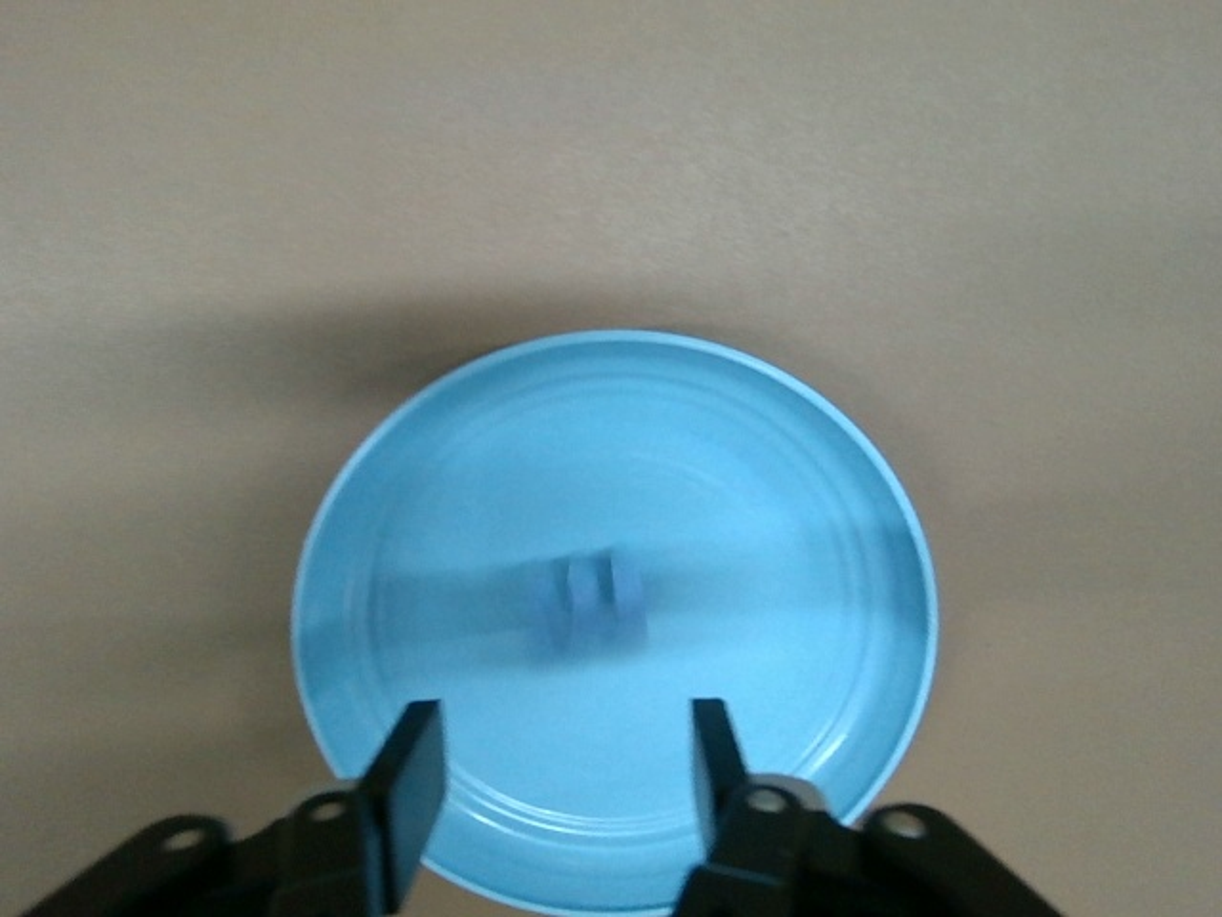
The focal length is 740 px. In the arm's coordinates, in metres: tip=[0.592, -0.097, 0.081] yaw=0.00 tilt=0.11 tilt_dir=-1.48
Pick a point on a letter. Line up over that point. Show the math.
Letter: at (587, 608)
Going straight down, the gripper lands at: (576, 595)
Offset right in the image ≈ 0.003 m
Offset up in the image ≈ -0.005 m
Image right, in the arm's axes = (cos(yaw), sin(yaw)) = (cos(0.00), sin(0.00)) = (1.000, 0.000)
Image up, in the arm's axes = (-sin(yaw), cos(yaw)) = (0.000, 1.000)
Move = offset right · image right + offset up · image up = 0.003 · (1.000, 0.000) + (-0.005) · (0.000, 1.000) = (0.003, -0.005) m
Goal = tip + move = (0.592, -0.097) + (0.003, -0.005) = (0.595, -0.102) m
Length of the move = √(0.003² + (-0.005)²) = 0.006 m
Lined up already (within 0.02 m)? 0.006 < 0.02, so yes
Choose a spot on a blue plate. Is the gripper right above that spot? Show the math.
Blue plate: at (800, 478)
Going straight down, the gripper lands at: (576, 595)
Offset right in the image ≈ 0.071 m
Offset up in the image ≈ 0.038 m
Image right, in the arm's axes = (cos(yaw), sin(yaw)) = (cos(0.00), sin(0.00)) = (1.000, 0.000)
Image up, in the arm's axes = (-sin(yaw), cos(yaw)) = (0.000, 1.000)
Move = offset right · image right + offset up · image up = 0.071 · (1.000, 0.000) + 0.038 · (0.000, 1.000) = (0.071, 0.038) m
Goal = tip + move = (0.592, -0.097) + (0.071, 0.038) = (0.663, -0.059) m
Length of the move = √(0.071² + 0.038²) = 0.081 m
Lined up (within 0.02 m)? 0.081 ≥ 0.02, so no
